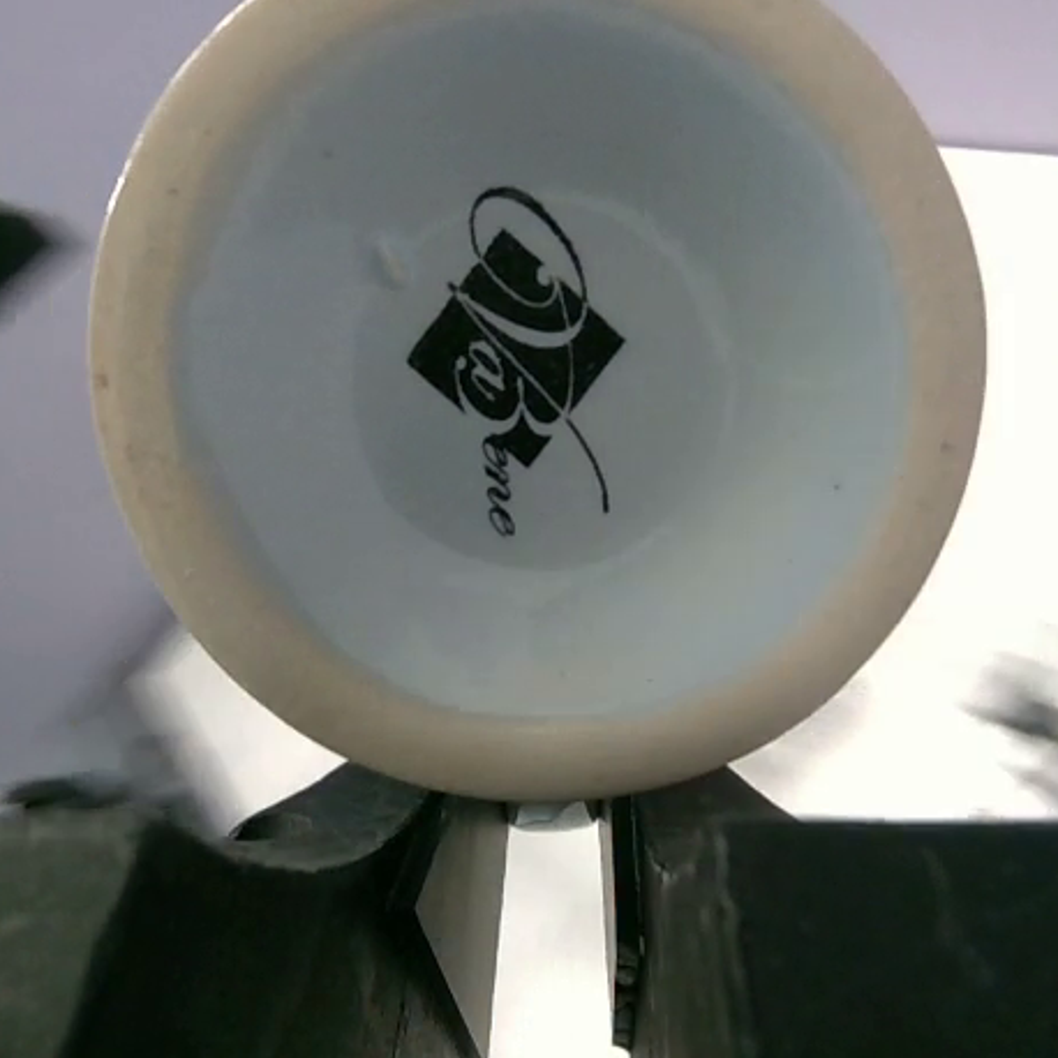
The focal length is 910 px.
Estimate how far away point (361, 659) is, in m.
0.073
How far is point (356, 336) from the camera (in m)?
0.072
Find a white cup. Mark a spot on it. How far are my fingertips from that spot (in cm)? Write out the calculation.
Where the fingertips would meet: at (556, 658), depth ≈ 14.9 cm
White cup: at (537, 352), depth ≈ 7.3 cm
Ahead = object depth − fingertip depth = 7.3 − 14.9 = -7.6 cm
Right of the fingertips ≈ 0.1 cm
Down from the fingertips ≈ -3.4 cm
Distance = √(ahead² + right² + down²) = √((-7.6)² + 0.1² + (-3.4)²) = 8.3 cm
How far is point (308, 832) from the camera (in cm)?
7.3
